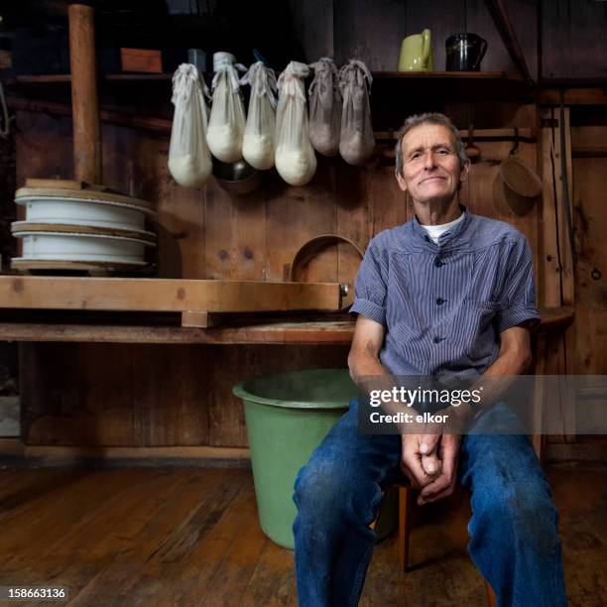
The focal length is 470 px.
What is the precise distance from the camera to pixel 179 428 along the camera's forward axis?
2.21m

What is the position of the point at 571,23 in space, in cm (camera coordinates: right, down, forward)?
(119, -124, 210)

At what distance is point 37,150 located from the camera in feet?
7.06

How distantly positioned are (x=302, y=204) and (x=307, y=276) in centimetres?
32

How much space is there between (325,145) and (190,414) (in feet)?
4.38

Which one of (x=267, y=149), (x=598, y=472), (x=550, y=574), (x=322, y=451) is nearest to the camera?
(x=550, y=574)

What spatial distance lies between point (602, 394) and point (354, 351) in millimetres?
1605

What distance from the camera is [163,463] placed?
2207 mm

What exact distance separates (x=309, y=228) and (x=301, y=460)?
1046 millimetres

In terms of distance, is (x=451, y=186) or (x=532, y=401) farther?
(x=532, y=401)

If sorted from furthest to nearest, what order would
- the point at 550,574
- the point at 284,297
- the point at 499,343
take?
the point at 284,297
the point at 499,343
the point at 550,574

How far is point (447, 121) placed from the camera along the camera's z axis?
4.11ft

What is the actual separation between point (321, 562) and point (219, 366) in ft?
4.57

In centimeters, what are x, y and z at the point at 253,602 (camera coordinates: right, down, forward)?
(-13, 78, 123)

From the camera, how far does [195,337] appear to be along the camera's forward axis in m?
1.38

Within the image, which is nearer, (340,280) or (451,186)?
(451,186)

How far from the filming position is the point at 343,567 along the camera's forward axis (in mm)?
921

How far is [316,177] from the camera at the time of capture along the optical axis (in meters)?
2.10

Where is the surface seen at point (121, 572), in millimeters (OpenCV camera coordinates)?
(-524, 775, 1365)

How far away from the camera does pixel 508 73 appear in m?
1.90

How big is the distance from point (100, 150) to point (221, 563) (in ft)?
5.13

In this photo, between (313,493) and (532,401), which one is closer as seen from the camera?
(313,493)

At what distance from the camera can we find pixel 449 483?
98 cm
